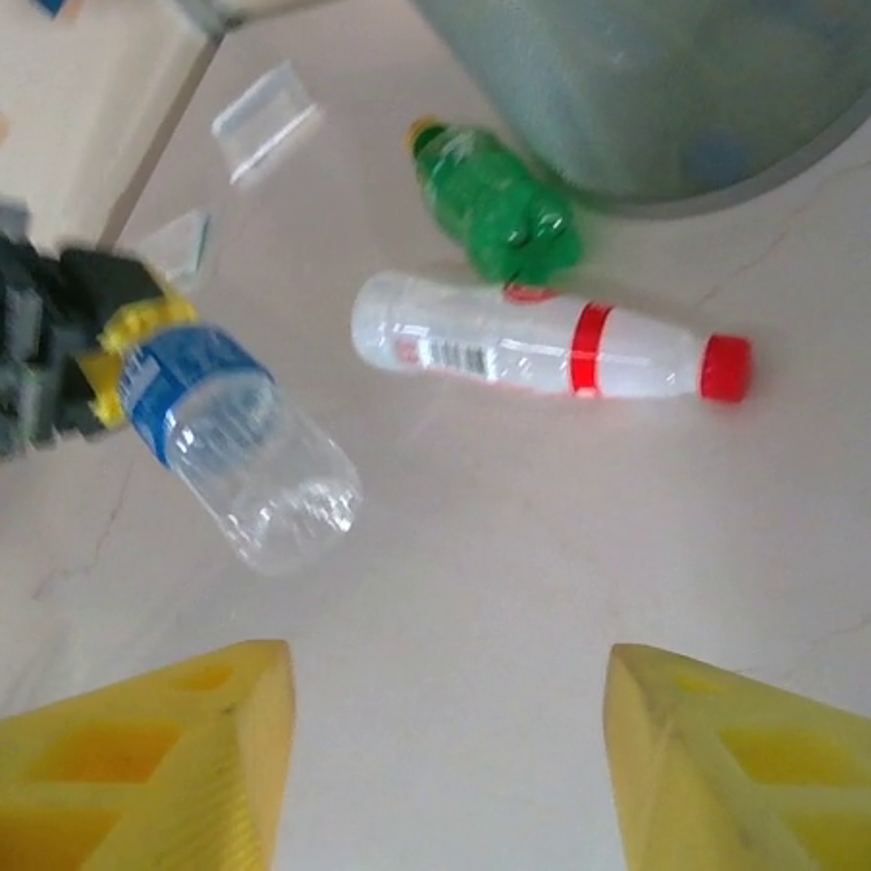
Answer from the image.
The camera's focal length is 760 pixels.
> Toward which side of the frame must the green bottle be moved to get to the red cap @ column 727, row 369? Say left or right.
right
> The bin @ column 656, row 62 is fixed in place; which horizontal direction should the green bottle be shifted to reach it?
right
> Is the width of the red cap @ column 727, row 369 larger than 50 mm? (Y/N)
N
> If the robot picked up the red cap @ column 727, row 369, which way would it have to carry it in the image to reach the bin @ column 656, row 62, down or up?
up
